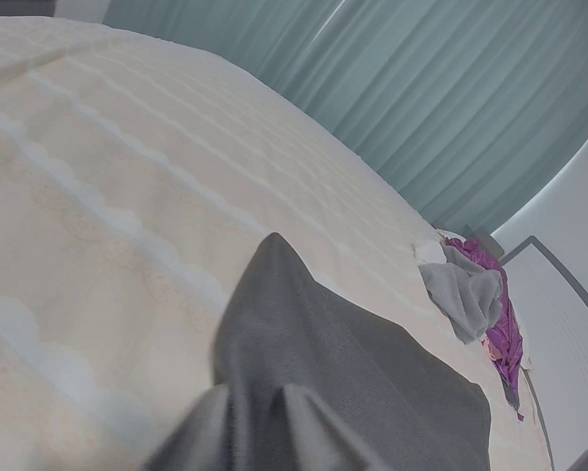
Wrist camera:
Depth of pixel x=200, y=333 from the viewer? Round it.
10 cm

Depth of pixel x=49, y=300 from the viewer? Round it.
7 cm

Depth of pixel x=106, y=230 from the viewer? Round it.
10 cm

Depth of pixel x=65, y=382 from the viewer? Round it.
5 cm

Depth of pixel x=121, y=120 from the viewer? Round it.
18 cm

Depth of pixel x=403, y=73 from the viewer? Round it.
123 cm

